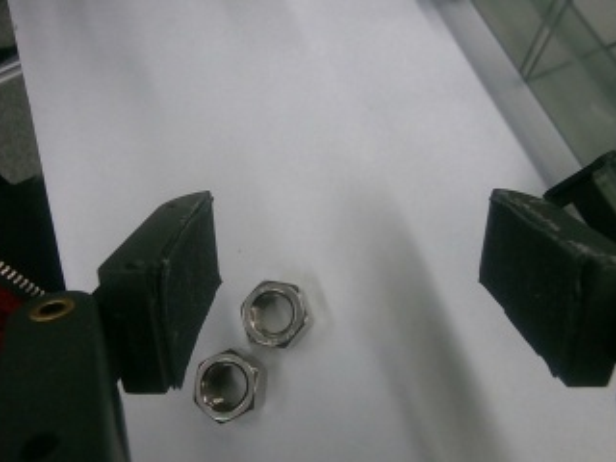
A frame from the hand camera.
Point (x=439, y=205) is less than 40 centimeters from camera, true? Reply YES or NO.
YES
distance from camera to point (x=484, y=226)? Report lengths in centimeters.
15 centimeters from the camera.
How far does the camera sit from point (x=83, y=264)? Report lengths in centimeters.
17 centimeters or so.
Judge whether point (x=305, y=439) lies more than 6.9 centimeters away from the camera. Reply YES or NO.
YES
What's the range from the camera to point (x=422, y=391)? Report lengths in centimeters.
Approximately 13 centimeters.
